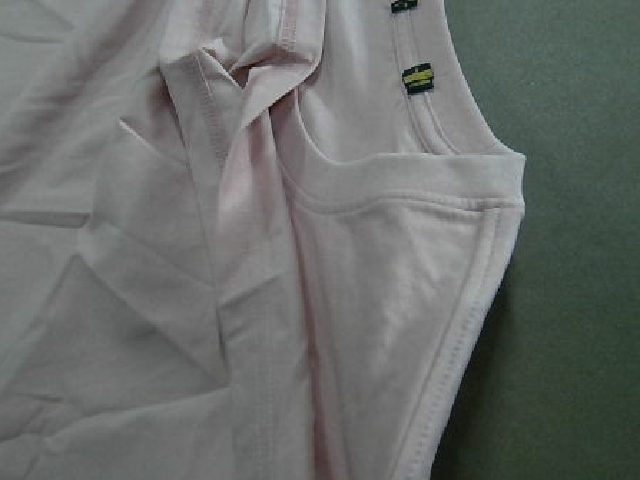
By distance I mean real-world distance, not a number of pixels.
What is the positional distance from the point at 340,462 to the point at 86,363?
0.11m

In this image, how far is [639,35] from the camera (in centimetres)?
26.7

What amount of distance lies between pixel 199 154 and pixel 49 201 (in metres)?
0.08

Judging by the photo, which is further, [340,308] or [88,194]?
[88,194]

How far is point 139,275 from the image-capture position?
276 mm

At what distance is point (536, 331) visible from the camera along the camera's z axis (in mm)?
231

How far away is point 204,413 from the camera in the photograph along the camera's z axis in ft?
0.81

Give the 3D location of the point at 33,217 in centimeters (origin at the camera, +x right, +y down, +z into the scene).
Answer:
(-13.0, -1.0, 30.0)

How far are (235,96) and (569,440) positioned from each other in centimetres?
18.6

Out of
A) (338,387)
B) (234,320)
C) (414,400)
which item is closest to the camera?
(414,400)

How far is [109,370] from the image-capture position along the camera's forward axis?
0.26 m

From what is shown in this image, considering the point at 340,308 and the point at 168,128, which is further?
the point at 168,128

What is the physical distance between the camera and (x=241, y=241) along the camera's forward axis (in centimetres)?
25.3

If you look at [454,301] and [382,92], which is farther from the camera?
[382,92]

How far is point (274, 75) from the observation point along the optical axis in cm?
28.6

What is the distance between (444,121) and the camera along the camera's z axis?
0.27 metres

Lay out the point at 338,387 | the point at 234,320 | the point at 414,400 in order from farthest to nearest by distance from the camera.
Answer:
the point at 234,320
the point at 338,387
the point at 414,400

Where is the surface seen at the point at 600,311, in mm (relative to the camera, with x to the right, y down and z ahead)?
(96, 24, 228)

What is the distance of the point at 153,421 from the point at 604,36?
0.24 m

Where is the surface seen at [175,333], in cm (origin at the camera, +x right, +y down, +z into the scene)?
(-5.7, 3.6, 26.1)

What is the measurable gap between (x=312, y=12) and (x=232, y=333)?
6.06 inches

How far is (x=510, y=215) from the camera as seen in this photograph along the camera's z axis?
23.4 centimetres

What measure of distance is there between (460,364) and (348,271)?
0.05 metres
